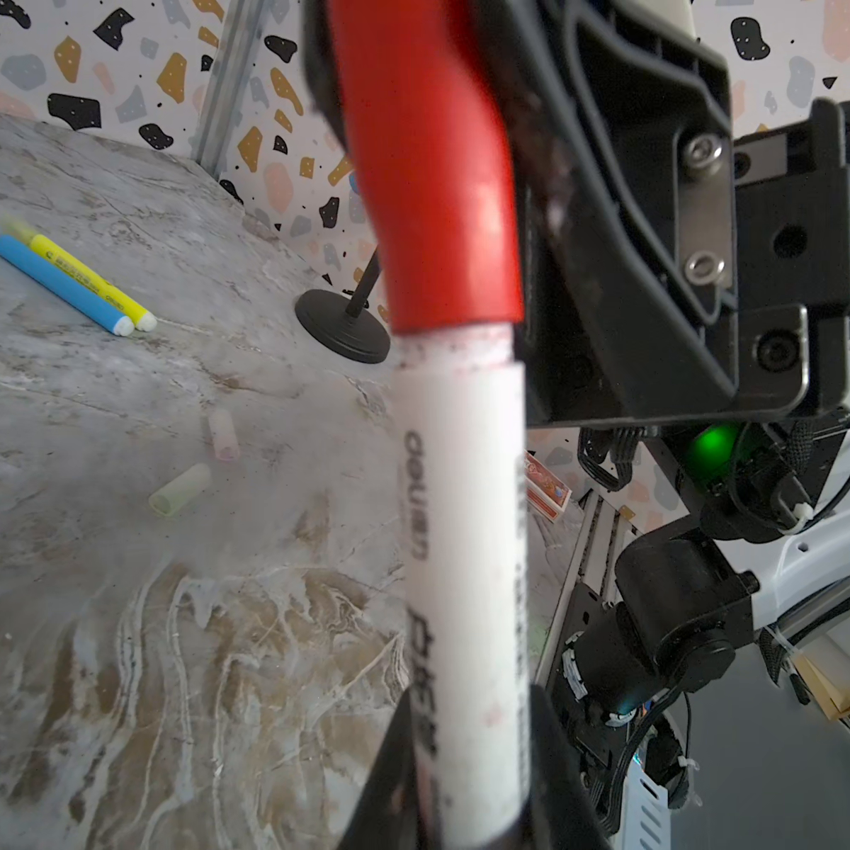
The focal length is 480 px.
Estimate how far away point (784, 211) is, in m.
0.10
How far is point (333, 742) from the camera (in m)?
0.25
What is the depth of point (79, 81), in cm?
54.0
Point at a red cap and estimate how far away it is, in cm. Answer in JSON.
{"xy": [421, 113], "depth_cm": 4.5}
